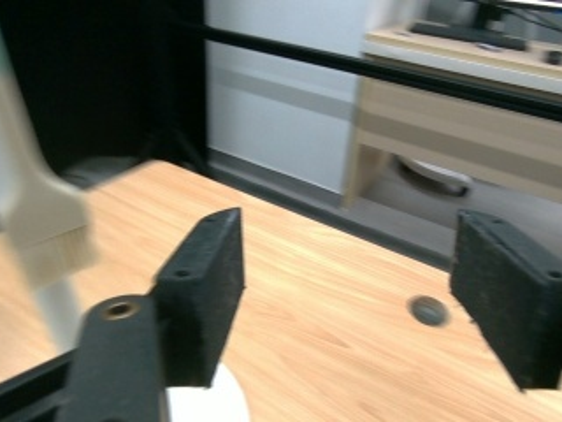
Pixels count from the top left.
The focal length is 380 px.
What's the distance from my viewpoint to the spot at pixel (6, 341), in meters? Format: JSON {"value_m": 0.411}
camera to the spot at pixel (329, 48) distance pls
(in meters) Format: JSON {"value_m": 1.438}
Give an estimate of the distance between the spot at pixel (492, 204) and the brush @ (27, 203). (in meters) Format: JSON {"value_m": 2.076}
